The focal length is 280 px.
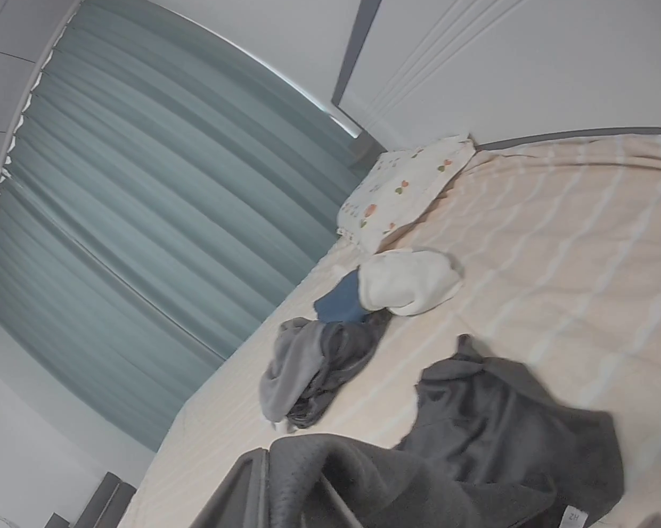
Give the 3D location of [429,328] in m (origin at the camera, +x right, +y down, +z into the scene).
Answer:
(0.162, 0.100, 0.439)

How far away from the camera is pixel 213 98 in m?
1.457

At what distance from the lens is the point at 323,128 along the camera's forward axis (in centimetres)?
158.6

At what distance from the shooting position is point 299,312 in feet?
3.456

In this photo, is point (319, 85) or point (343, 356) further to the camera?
point (319, 85)

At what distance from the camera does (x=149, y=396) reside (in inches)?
75.33

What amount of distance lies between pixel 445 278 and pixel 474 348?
5.48 inches

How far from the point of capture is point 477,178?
0.652m

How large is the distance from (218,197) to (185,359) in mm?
1256

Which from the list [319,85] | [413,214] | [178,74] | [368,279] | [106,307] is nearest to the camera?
[368,279]

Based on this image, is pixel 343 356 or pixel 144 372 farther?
pixel 144 372

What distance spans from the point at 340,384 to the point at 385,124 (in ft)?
3.202

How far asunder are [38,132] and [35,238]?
0.875 m

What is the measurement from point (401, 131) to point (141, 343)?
7.213 feet

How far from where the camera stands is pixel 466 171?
0.713m

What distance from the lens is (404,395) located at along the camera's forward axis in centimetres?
37.0

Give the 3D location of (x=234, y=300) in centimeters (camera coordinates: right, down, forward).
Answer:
(-64.6, 24.3, 177.6)

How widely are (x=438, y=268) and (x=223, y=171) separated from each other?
1.487 meters

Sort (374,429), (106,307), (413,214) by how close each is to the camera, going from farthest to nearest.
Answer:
(106,307)
(413,214)
(374,429)

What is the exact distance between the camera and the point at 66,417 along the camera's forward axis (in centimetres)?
160.6

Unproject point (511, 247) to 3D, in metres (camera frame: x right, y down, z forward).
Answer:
(0.287, -0.033, 0.417)

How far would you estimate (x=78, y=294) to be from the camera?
1621 mm
